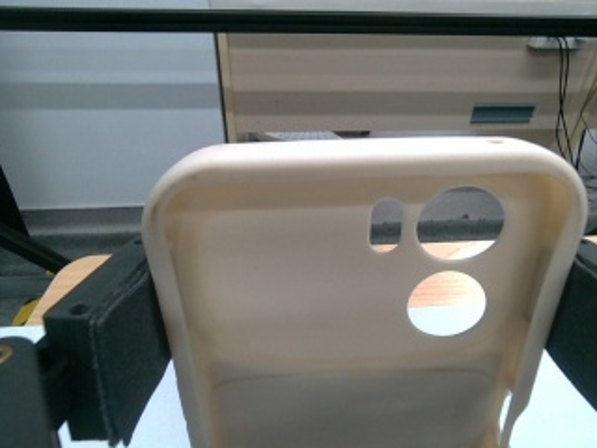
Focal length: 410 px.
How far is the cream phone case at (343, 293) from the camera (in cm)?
7.9
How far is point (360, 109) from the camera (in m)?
1.32
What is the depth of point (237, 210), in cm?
7.2
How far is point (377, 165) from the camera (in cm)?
6.7
